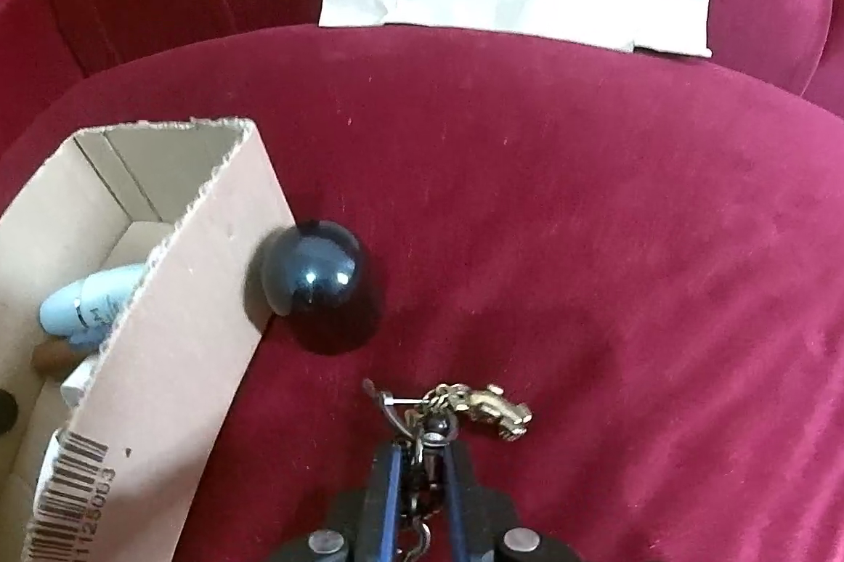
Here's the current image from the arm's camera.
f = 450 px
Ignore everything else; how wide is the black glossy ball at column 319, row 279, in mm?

36 mm

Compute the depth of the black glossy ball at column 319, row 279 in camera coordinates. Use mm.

135 mm

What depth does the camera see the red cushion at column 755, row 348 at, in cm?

14.7 cm

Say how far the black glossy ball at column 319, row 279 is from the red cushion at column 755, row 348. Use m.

0.170 m

